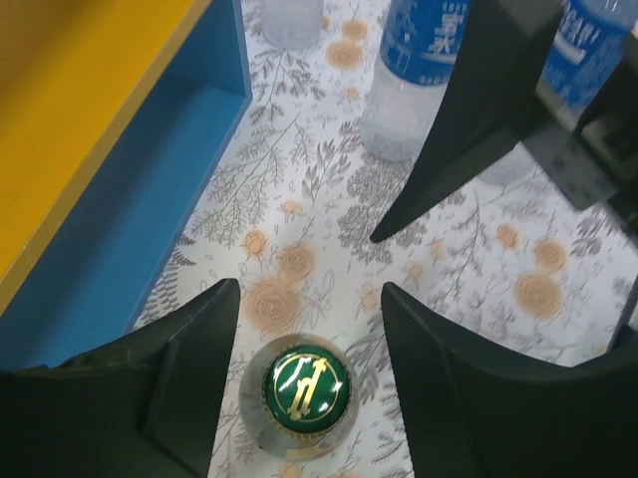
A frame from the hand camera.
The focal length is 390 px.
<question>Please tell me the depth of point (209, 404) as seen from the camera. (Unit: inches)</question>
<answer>4.3 in.</answer>
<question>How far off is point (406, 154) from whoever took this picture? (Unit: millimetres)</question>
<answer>359 mm.</answer>
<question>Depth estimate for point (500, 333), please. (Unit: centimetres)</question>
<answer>31.0 cm.</answer>
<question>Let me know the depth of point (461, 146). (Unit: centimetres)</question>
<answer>13.0 cm.</answer>
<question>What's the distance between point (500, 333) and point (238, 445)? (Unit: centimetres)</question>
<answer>21.7 cm.</answer>
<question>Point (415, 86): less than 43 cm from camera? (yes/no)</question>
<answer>Yes.</answer>
